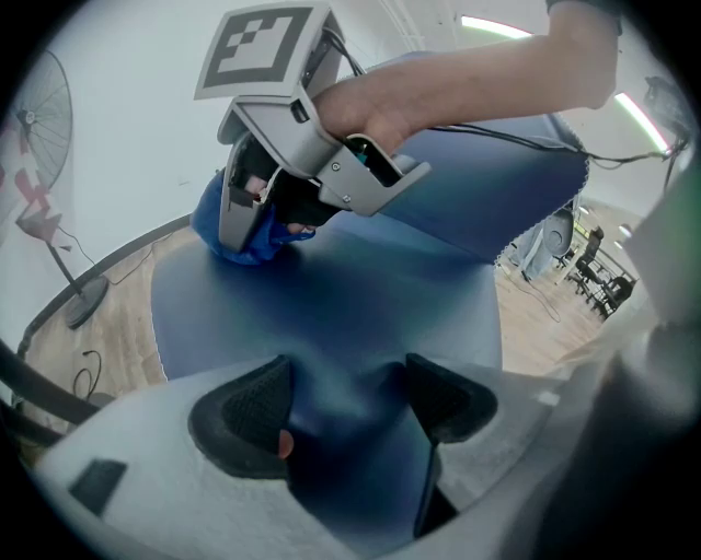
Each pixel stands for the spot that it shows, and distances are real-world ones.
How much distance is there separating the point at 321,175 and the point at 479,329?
20.2 cm

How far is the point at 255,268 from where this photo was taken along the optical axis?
15.0cm

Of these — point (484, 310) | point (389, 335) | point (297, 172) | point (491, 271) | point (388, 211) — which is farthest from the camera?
point (388, 211)

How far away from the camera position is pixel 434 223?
0.285m

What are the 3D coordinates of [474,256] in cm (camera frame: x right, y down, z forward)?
(23.1, -3.5, 26.8)

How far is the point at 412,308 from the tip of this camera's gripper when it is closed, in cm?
6.6

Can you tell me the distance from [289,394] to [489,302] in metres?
0.236

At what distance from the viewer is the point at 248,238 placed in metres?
0.130

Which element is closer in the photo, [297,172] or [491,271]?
[297,172]

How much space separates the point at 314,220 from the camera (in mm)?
149

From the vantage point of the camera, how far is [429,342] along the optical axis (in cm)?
12.5

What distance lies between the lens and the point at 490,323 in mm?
150

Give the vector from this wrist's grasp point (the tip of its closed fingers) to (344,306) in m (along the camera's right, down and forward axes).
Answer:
(-0.015, -0.026, 0.029)

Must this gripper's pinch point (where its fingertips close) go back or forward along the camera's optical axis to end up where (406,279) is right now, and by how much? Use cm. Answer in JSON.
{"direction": "forward", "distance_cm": 7.1}

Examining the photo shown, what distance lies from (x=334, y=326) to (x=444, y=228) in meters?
0.273

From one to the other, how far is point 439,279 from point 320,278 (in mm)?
144

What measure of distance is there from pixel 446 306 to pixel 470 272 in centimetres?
10.8

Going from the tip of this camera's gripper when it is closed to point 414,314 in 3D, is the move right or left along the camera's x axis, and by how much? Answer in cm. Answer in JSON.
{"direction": "right", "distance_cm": 5.0}

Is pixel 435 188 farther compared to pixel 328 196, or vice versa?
pixel 435 188

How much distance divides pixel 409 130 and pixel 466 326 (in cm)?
18.8

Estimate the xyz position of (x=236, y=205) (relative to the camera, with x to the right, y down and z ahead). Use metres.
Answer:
(-0.091, -0.055, 0.108)

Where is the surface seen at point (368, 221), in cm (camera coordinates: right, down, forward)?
(2.8, -9.2, 27.6)

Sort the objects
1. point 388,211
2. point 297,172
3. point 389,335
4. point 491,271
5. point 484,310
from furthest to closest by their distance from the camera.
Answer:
point 388,211
point 491,271
point 484,310
point 389,335
point 297,172

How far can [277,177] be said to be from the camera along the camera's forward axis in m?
0.106

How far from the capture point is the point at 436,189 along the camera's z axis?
0.251 meters

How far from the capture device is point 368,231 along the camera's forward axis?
249mm

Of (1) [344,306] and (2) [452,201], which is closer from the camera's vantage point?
(1) [344,306]
